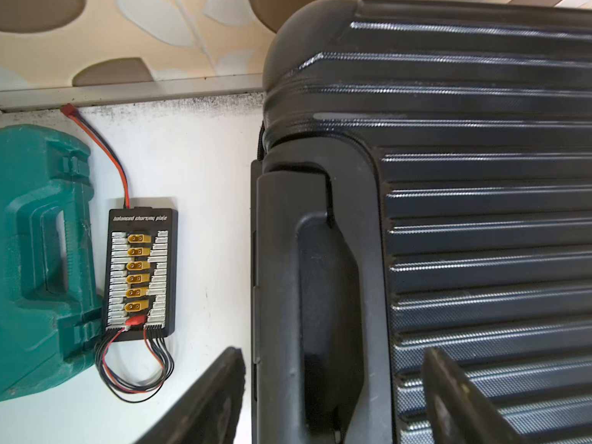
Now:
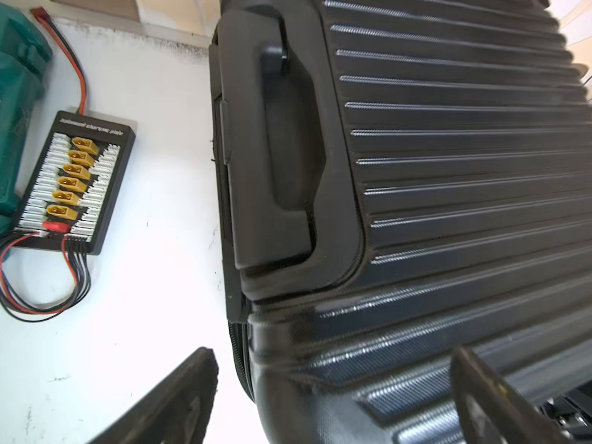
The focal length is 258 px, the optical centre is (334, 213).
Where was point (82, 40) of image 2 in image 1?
[110, 125]
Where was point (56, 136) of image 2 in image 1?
[114, 235]
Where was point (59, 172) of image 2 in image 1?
[125, 271]
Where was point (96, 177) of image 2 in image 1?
[155, 265]
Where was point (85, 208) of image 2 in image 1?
[153, 297]
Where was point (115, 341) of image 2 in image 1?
hidden
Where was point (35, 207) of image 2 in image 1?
[115, 304]
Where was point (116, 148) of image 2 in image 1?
[165, 233]
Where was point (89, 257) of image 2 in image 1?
[167, 338]
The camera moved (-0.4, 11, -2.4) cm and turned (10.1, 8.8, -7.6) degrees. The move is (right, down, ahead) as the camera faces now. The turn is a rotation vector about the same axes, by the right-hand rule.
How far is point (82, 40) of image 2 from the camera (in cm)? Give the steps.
In image 1: (110, 125)
Lens distortion: small, but non-square pixels can throw off triangulation
Depth by eye ≈ 31.5 cm
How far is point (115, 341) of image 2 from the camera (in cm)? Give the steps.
In image 1: hidden, so can't triangulate
Depth by eye ≈ 25.9 cm
